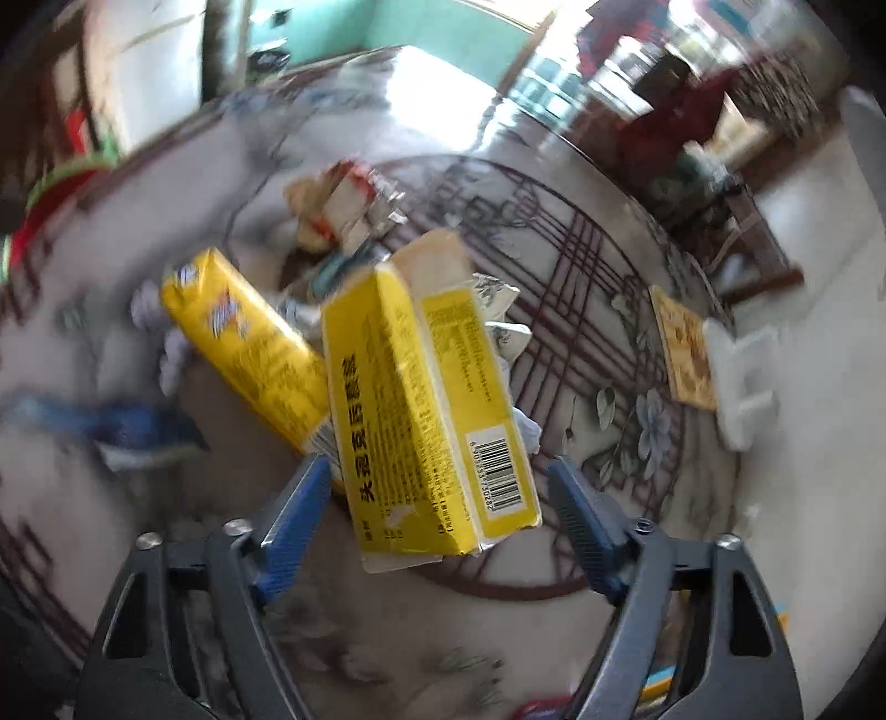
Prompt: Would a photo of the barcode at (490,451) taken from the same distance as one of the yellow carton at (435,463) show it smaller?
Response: yes

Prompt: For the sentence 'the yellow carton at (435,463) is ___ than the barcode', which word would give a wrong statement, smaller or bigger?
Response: smaller

